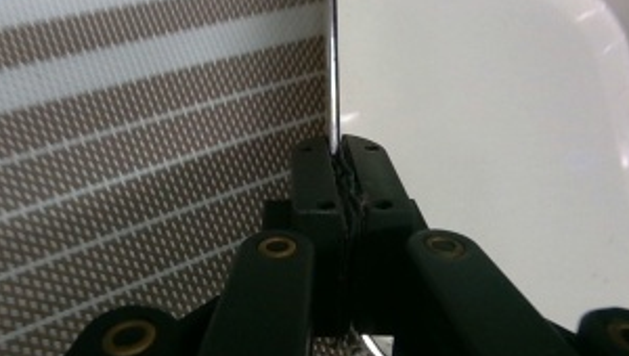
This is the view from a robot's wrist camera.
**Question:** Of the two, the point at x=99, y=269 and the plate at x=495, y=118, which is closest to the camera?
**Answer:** point at x=99, y=269

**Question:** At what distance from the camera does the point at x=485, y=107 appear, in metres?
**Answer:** 0.155

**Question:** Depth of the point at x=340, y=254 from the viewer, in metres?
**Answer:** 0.080

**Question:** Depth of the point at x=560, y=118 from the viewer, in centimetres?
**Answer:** 16.8

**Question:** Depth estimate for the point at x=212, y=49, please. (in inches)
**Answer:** 5.0

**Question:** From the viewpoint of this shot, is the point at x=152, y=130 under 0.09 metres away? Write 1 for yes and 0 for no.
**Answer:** 0

